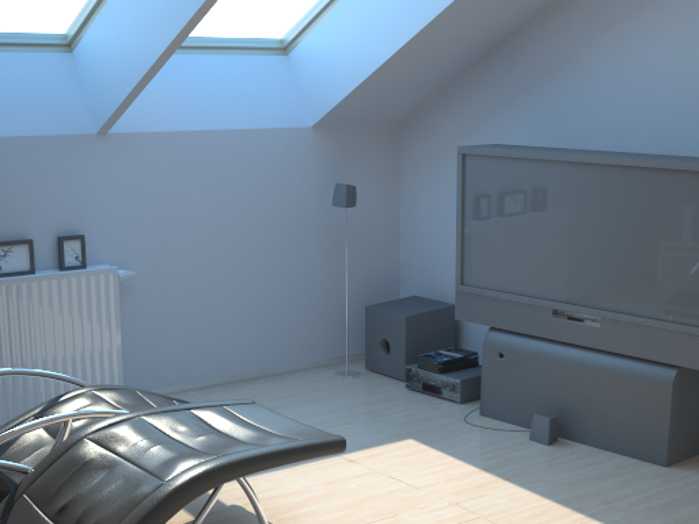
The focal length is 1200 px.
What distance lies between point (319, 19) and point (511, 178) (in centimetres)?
170

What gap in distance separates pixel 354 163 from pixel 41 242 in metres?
2.07

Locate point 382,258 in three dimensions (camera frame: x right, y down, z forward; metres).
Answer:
(0.21, -0.02, 7.81)

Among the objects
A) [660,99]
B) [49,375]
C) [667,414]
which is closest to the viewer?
[49,375]

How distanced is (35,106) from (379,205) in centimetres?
229

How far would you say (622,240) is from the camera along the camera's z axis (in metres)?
5.75

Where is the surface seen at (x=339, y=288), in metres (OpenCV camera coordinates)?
(-0.06, 0.17, 7.64)

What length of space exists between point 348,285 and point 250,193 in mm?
946

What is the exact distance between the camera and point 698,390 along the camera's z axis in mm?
5720

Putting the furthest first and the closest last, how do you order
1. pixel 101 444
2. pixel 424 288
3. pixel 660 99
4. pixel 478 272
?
pixel 424 288, pixel 478 272, pixel 660 99, pixel 101 444

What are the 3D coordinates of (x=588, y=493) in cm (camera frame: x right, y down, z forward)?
(107, 103, 528)

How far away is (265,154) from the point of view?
7.19m

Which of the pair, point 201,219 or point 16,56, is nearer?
point 16,56

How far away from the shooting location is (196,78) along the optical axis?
278 inches

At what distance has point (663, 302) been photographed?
5.61 metres

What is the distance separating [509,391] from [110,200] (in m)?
2.40

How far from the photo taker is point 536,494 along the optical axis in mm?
5273

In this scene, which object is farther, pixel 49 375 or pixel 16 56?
pixel 16 56

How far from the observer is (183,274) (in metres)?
6.97

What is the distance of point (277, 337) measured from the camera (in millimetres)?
7406

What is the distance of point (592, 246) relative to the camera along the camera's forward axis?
232 inches

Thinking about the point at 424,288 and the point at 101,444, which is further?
the point at 424,288

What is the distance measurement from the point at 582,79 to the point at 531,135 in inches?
19.3
